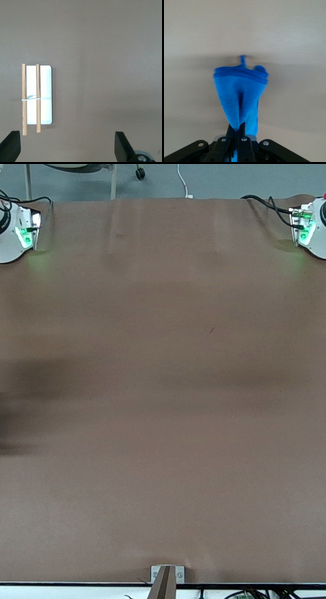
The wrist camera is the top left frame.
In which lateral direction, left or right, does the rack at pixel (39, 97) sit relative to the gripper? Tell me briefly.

From the hand's current position, the rack at pixel (39, 97) is to the left.

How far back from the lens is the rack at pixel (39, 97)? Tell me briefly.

The z-distance from the camera to the rack at pixel (39, 97) is 0.562m.

